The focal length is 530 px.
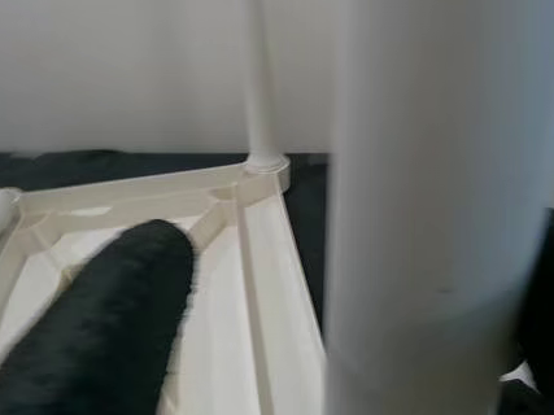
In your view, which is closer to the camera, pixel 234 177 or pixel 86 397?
pixel 86 397

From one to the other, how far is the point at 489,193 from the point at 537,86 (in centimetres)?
1.5

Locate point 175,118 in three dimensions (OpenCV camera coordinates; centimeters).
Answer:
(-14.6, -13.0, 77.8)

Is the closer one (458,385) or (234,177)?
(458,385)

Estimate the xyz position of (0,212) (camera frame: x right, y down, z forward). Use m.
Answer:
(-0.317, 0.005, 0.628)

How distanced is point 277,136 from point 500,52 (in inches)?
24.27

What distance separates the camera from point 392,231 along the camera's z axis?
0.071 meters

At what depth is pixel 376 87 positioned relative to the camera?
6.9 cm

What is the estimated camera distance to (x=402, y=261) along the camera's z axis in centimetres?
7.2

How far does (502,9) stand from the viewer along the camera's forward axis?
6.1cm

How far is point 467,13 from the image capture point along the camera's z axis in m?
0.062

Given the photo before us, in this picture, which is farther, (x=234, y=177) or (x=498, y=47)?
(x=234, y=177)

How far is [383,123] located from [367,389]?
0.143 feet

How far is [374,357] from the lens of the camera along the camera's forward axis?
0.269 ft

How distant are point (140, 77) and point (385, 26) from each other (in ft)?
2.410

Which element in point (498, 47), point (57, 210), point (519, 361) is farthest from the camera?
point (57, 210)

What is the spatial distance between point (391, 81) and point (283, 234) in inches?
21.27

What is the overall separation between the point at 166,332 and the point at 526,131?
0.058m

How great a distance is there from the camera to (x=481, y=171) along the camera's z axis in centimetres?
6.7

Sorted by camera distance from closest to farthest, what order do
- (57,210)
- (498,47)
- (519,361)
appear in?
1. (498,47)
2. (519,361)
3. (57,210)

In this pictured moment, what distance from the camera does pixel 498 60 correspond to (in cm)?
6.3

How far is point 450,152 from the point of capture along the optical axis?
67mm

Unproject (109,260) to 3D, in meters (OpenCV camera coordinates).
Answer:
(-0.025, 0.008, 0.083)
